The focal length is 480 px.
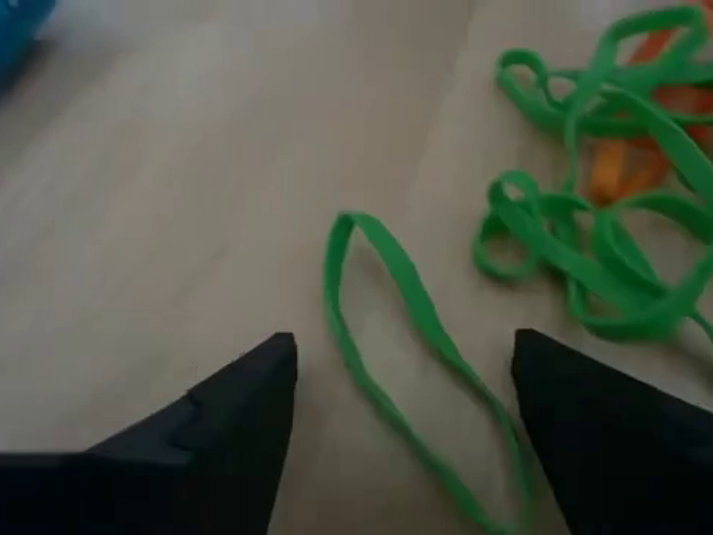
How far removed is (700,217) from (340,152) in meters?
0.096

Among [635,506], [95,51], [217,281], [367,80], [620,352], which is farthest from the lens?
[95,51]

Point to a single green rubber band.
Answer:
(400, 364)

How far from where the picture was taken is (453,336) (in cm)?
11.1

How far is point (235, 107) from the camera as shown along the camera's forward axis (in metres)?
0.159

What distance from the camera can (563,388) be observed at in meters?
0.084

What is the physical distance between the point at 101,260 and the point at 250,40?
97mm

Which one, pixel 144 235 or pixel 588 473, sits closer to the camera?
pixel 588 473

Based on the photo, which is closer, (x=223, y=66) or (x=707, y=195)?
(x=707, y=195)

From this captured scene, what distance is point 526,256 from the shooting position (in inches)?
4.72

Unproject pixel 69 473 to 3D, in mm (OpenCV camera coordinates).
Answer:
(-22, 15, 36)

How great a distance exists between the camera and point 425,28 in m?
0.169

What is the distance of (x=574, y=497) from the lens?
0.267ft

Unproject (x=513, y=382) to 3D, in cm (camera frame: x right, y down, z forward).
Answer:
(3.4, 2.5, 10.4)

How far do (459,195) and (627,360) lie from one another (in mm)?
58

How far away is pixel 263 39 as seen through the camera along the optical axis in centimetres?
17.6

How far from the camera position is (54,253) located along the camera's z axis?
0.446 ft
